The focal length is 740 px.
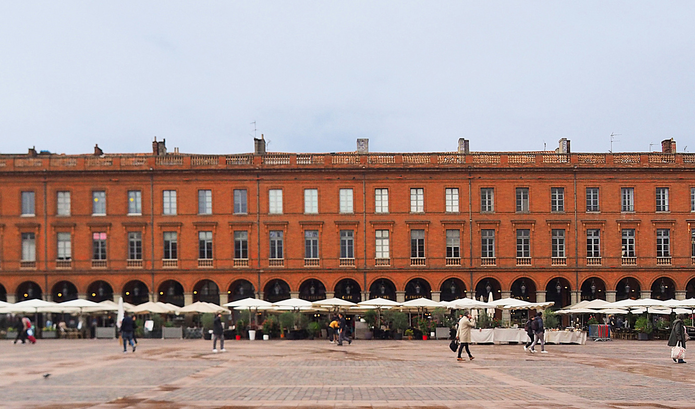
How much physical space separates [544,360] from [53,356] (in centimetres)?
1740

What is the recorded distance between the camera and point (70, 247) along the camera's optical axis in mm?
52100

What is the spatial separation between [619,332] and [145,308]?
27500 mm

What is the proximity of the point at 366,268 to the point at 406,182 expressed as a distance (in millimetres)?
6699

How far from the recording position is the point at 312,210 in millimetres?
52456

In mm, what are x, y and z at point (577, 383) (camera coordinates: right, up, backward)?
(5185, -4035, -16559)

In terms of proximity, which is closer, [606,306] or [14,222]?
[606,306]

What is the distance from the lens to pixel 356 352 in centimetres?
2917

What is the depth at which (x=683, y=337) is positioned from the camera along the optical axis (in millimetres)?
22393

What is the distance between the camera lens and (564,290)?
52170 millimetres

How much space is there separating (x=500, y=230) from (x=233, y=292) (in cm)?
1927

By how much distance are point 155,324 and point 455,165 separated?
2284 centimetres

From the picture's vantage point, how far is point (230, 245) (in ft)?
170

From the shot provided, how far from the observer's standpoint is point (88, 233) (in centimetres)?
5212

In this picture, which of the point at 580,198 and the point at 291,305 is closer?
the point at 291,305

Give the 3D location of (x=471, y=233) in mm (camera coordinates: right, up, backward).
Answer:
(8650, -2049, -51954)

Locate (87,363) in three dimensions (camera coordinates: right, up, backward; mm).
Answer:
(-8038, -4926, -22987)

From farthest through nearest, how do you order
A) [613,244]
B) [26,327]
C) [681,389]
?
[613,244]
[26,327]
[681,389]

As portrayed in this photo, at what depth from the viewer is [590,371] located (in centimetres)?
1996

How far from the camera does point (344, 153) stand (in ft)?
175

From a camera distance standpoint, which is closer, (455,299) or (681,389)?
(681,389)

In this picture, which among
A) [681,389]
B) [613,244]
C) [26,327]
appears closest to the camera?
[681,389]

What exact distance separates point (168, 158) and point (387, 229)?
53.1ft
